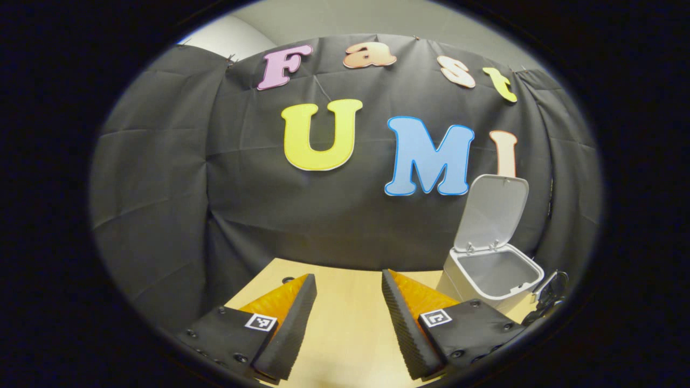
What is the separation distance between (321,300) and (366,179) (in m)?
0.573

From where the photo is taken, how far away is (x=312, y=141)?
68.1 cm

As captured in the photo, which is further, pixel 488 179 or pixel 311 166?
pixel 311 166

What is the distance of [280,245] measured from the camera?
784 mm

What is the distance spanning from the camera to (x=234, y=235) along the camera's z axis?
80.8 centimetres

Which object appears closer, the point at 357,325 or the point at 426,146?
the point at 357,325

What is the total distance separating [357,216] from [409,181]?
26.9 cm

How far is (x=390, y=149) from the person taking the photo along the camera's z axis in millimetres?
644

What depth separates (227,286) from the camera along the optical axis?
2.904 ft

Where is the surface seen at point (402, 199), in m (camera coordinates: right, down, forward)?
(0.231, 0.007, 0.671)

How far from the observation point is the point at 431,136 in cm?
60.4

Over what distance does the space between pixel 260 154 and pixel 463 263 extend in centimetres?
90.0

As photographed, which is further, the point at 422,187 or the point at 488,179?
the point at 422,187

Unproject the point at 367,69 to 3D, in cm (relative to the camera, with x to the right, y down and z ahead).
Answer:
(10.2, -67.3, 58.6)

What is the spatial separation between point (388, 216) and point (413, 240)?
17.2 centimetres

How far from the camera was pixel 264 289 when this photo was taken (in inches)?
22.21

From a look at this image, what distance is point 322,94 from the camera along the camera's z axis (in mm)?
635

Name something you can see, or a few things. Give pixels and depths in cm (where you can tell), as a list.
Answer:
- bin (499, 271)
- desktop (345, 323): 43.3 cm
